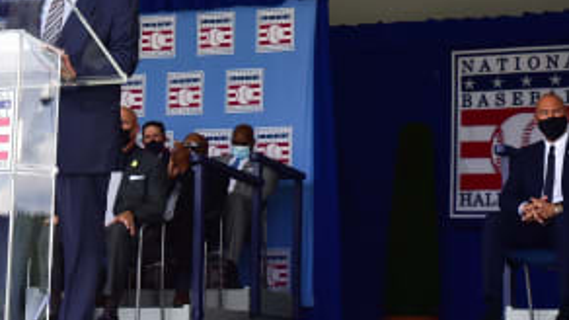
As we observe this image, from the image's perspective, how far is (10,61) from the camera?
3064 millimetres

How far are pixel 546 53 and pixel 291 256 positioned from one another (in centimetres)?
199

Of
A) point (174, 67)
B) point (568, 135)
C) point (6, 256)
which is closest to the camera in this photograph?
point (6, 256)

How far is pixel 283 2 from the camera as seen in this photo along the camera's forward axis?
731cm

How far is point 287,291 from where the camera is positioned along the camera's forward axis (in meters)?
6.88

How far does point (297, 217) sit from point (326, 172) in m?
0.38

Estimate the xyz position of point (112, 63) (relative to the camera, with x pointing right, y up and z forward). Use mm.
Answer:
(-420, 236, 3122)

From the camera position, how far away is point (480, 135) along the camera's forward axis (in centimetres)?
758

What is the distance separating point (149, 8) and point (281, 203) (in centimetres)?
148

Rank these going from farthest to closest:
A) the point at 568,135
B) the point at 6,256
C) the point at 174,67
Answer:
the point at 174,67 → the point at 568,135 → the point at 6,256

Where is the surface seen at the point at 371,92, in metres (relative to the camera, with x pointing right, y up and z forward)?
(0.54, 0.42, 7.89)

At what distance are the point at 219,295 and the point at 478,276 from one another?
1.91 meters

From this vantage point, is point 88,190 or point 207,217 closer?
point 88,190

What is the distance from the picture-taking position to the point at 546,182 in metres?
5.47

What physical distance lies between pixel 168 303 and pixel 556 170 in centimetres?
213

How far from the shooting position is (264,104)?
7265 millimetres

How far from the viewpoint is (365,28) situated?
26.0 feet

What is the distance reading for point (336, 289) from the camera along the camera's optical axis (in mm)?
6996

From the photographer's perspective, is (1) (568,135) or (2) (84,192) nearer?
(2) (84,192)

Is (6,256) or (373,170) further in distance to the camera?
(373,170)

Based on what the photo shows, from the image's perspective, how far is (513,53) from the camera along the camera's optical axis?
7545mm

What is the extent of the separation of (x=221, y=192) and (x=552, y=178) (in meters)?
1.70

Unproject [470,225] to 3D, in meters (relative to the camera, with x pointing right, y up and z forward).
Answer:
(1.11, -0.39, 7.54)
